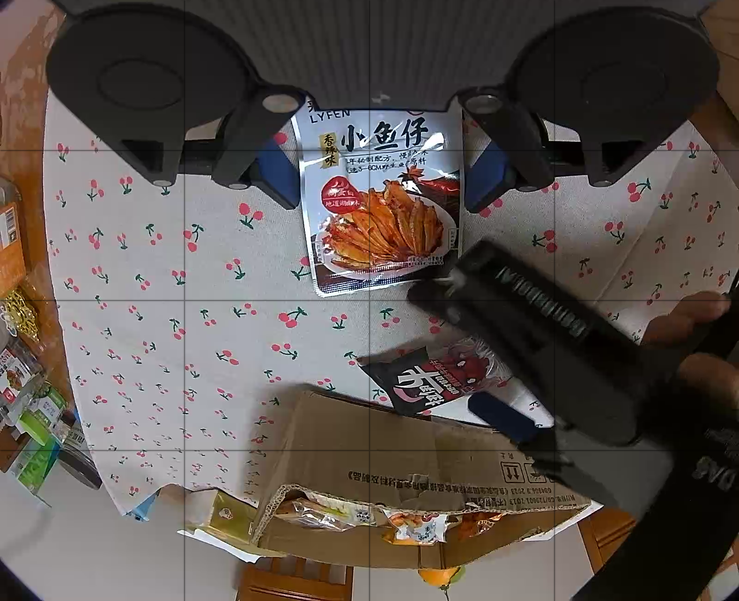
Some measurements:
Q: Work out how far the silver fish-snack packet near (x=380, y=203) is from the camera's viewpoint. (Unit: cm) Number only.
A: 14.6
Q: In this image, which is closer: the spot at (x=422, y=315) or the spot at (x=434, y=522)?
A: spot at (x=422, y=315)
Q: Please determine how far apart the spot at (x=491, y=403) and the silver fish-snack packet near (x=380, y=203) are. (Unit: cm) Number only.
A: 15.2
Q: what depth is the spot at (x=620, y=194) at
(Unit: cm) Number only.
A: 15.3
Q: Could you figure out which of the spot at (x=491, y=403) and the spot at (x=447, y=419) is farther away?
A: spot at (x=447, y=419)
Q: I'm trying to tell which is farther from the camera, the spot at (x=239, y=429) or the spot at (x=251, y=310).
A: spot at (x=239, y=429)
